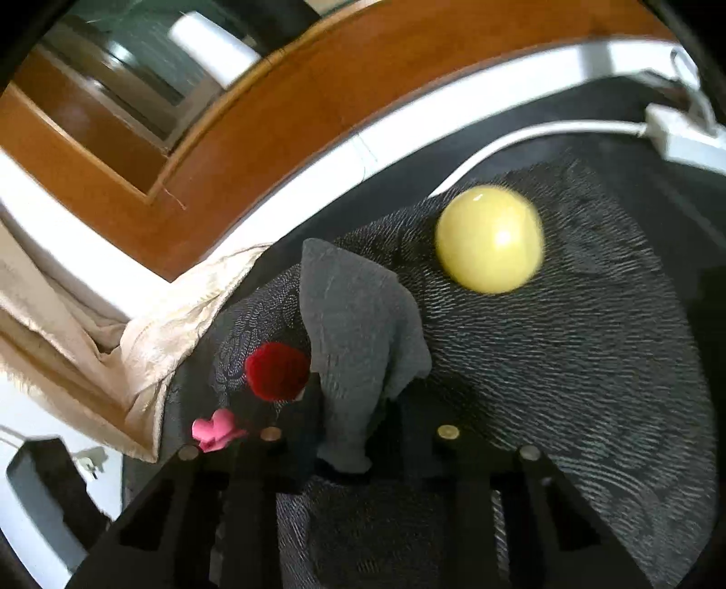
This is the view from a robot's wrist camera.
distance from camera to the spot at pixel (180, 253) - 322 mm
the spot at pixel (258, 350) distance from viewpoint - 162 mm
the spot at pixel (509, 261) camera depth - 115 mm
